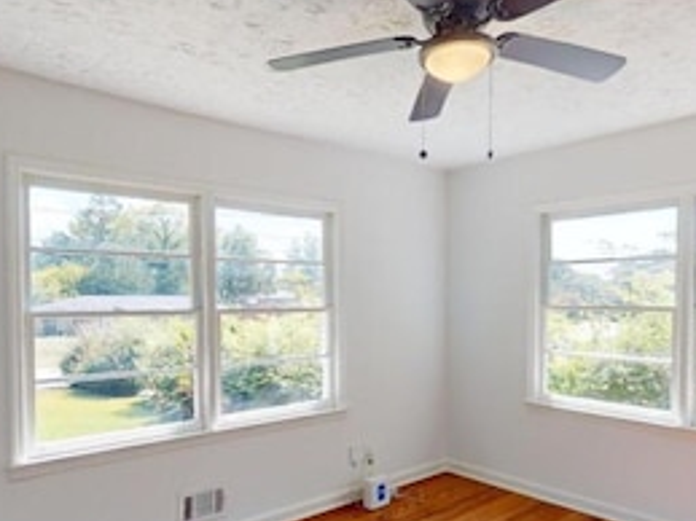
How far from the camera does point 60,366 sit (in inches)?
110

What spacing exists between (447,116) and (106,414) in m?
2.42

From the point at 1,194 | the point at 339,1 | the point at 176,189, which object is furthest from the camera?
the point at 176,189

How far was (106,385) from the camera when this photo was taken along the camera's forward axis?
2.95m

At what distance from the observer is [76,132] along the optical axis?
9.39 feet

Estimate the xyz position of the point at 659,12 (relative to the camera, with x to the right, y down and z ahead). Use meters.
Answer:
(1.11, -0.87, 2.19)

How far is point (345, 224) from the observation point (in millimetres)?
4004

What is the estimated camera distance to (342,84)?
9.32ft

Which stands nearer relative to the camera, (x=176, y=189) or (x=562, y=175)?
(x=176, y=189)

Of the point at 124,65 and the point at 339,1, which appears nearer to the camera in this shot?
the point at 339,1

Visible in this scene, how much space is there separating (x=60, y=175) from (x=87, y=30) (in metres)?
0.80

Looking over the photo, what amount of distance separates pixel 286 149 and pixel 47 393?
76.3 inches

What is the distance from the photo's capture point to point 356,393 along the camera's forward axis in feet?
13.1

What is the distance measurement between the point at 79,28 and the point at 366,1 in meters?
1.09

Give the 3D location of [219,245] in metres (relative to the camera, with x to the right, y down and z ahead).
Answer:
(-0.75, -0.06, 3.44)

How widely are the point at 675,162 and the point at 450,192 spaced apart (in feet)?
5.44

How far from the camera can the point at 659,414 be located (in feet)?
11.4

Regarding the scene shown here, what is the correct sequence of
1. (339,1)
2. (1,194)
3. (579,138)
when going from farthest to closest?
(579,138)
(1,194)
(339,1)

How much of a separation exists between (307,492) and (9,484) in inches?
68.8

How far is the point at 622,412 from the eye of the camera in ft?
11.9

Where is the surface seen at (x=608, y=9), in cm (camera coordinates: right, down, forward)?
(92, -87, 216)

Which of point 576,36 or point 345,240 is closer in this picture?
point 576,36

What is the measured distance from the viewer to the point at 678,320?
342 centimetres
